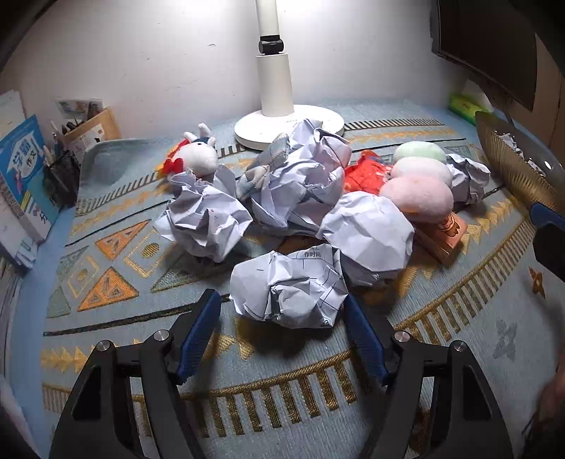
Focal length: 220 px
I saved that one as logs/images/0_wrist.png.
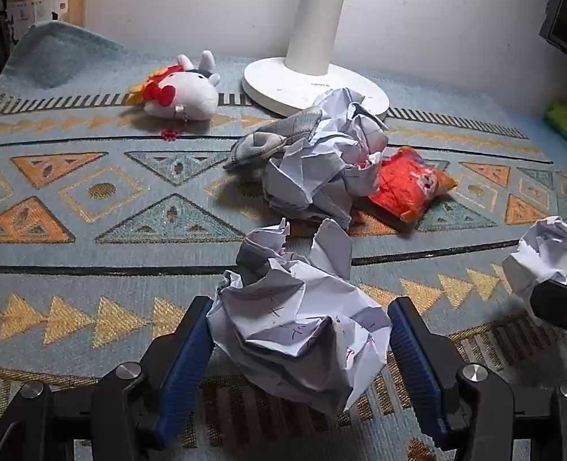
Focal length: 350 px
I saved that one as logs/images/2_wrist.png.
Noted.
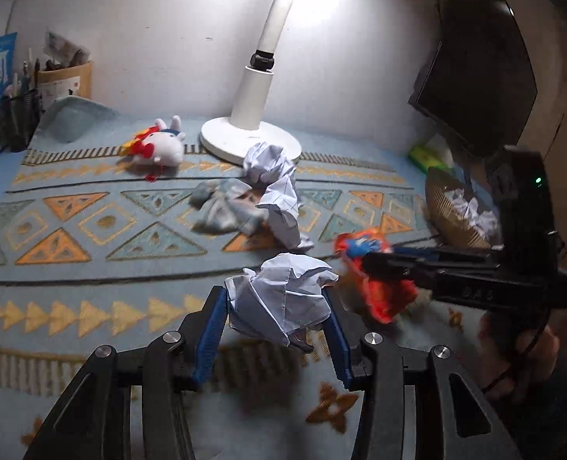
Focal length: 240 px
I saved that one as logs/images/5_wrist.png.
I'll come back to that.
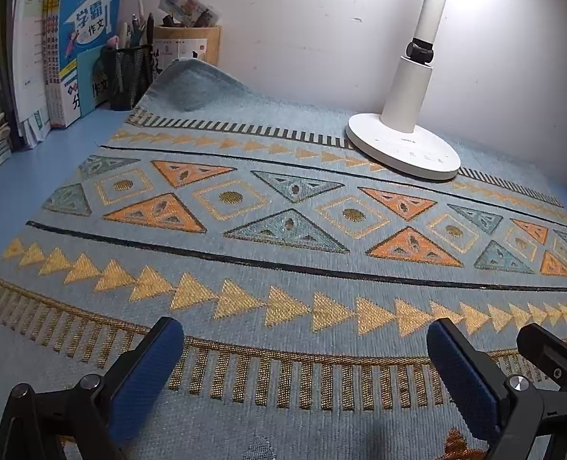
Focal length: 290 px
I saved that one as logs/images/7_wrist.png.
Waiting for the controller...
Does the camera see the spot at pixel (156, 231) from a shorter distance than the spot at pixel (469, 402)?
no

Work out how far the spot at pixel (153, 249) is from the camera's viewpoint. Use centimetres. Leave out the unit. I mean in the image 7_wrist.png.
18.2

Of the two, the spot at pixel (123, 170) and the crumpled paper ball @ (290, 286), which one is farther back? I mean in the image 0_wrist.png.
spot at pixel (123, 170)

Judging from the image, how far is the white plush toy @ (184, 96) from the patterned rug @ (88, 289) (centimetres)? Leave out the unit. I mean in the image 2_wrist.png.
16.3

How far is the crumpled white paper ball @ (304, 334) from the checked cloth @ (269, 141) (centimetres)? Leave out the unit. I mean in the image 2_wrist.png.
12.7

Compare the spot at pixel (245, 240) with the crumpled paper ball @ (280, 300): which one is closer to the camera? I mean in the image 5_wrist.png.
crumpled paper ball @ (280, 300)

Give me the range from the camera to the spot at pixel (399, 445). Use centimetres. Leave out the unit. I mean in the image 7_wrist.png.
10.5

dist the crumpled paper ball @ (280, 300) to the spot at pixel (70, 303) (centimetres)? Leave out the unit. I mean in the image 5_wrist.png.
15.2

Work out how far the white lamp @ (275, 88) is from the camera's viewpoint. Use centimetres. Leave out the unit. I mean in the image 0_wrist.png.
25.8

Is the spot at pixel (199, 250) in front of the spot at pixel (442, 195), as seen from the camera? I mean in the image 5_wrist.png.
yes

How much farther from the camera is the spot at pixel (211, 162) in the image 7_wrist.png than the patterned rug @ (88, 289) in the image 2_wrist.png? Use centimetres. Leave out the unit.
11.6

